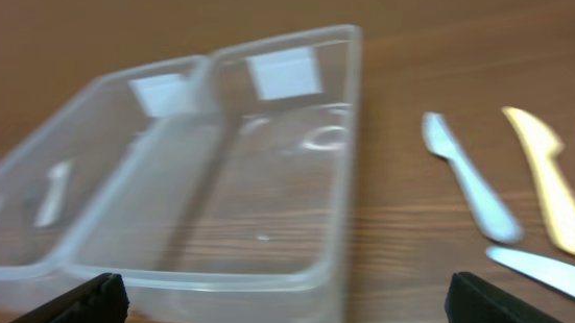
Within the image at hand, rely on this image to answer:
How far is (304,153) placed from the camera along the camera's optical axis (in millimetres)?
390

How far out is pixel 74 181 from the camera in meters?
0.45

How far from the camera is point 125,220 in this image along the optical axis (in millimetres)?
277

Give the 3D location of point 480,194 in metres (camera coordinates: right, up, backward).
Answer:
(0.162, -0.028, -0.285)

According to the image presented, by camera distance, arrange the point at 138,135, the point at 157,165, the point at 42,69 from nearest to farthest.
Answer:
the point at 157,165 → the point at 138,135 → the point at 42,69

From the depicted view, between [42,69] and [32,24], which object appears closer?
[32,24]

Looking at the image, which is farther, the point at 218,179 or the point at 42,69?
the point at 42,69

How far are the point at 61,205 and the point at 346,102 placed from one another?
0.40 metres

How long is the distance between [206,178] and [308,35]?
0.21 metres

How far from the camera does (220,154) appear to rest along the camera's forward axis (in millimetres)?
435

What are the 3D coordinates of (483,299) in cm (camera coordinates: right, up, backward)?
(4.5, -3.2, -7.8)

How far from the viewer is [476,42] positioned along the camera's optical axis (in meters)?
0.47

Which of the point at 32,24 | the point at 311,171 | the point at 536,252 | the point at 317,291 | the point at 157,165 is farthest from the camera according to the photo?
the point at 32,24

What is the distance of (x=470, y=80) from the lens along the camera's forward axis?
1.341 ft

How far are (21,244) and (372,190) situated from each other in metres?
0.42

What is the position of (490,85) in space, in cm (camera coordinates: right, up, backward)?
(23.4, 8.7, -39.1)

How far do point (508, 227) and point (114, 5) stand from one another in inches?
26.29

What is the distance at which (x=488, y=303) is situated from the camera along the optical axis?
76 millimetres

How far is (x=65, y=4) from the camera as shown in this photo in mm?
603

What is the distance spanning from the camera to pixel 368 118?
0.41 m

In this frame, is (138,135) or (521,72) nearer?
(521,72)

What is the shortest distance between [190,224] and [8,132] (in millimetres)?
636

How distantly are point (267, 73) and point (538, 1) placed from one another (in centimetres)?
42.9
